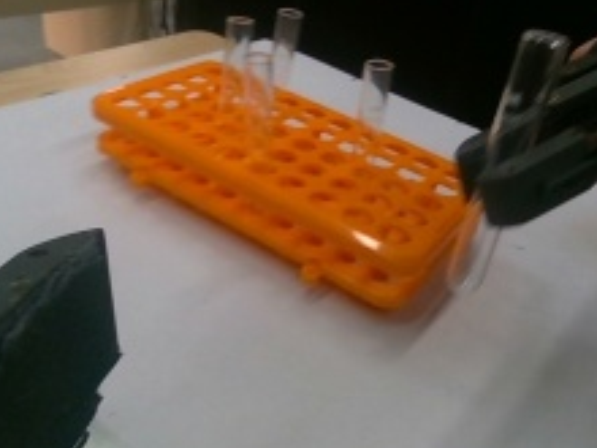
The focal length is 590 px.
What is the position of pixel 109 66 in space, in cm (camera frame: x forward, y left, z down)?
(61.0, 19.0, -15.9)

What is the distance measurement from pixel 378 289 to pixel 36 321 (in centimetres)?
25.8

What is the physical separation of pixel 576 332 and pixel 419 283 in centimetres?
10.3

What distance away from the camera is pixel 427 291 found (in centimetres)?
35.3

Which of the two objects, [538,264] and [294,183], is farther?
[538,264]

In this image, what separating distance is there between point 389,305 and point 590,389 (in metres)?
0.116

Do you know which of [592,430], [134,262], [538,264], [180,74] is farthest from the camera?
[180,74]

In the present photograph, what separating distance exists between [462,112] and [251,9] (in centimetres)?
62.3

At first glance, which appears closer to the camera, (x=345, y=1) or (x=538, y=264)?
(x=538, y=264)

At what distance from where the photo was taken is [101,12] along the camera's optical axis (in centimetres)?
191.6

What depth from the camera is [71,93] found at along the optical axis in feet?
1.644

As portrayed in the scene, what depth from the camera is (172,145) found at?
0.364 meters

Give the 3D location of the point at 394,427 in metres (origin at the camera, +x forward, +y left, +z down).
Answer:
(0.271, -0.045, 0.095)

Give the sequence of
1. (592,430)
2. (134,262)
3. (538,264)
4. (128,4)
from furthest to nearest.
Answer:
(128,4)
(538,264)
(134,262)
(592,430)

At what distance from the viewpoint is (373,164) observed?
0.373 m

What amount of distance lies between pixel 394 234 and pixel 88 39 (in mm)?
1979

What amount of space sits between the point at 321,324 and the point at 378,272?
43 millimetres

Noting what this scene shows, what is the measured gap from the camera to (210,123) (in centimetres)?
38.7

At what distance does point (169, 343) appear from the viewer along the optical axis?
29.6 cm

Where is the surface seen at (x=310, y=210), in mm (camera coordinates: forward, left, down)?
(321, -7, -7)

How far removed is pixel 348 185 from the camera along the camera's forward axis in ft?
1.157

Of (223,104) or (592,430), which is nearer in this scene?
(592,430)

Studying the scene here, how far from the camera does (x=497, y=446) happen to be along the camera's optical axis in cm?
26.8
